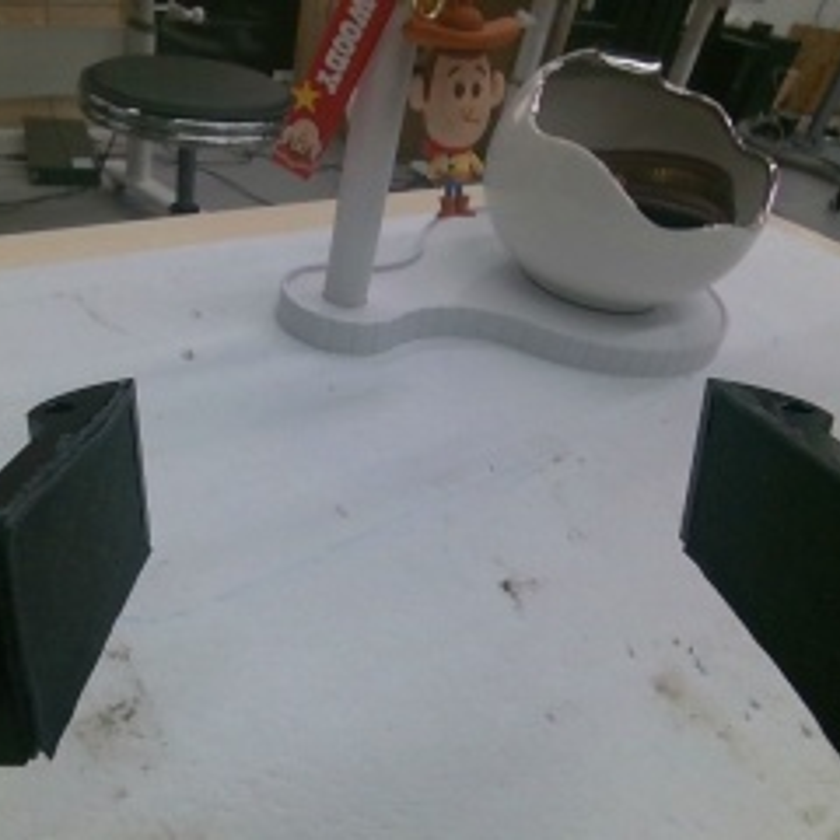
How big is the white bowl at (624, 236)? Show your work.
Real size ≈ 12.4 cm
Edge pixels: (522, 90), (712, 280)
Apparent size = √((712 - 522)² + (280 - 90)²) = 269 px
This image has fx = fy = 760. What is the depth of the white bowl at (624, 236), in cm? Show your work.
Depth = focal length × real size / apparent size = 760 × 12.4 / 269 = 35.0 cm
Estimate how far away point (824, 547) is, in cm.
8.0
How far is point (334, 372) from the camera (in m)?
0.316
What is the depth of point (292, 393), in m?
0.299
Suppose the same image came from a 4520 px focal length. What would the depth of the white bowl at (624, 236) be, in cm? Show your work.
Depth = focal length × real size / apparent size = 4520 × 12.4 / 269 = 208.4 cm
